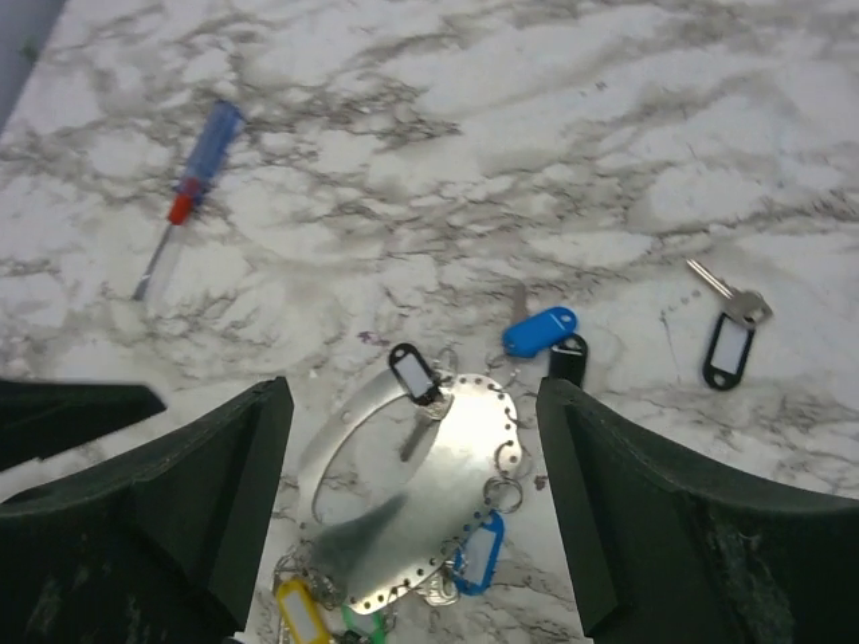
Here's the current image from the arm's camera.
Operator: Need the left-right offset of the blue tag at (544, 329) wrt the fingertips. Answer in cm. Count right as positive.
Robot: 7
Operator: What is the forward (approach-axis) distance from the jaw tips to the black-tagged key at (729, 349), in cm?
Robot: 10
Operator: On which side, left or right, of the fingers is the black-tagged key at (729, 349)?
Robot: right
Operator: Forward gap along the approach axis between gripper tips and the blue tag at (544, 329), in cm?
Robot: 12
